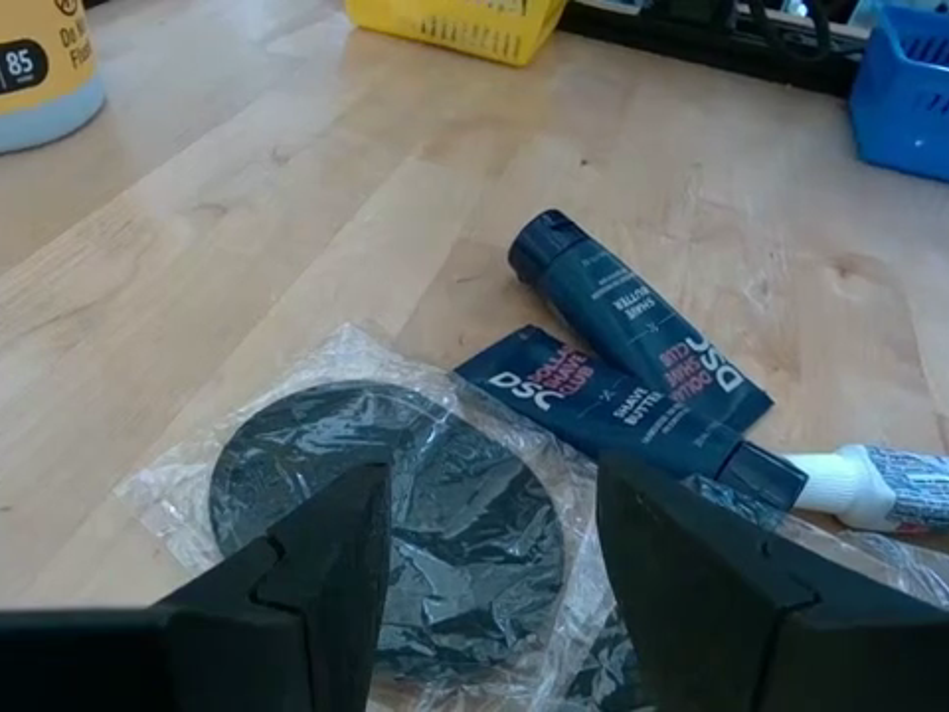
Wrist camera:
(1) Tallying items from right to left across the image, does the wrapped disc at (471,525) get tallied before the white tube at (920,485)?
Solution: no
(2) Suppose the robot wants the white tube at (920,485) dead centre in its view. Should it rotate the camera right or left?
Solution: right
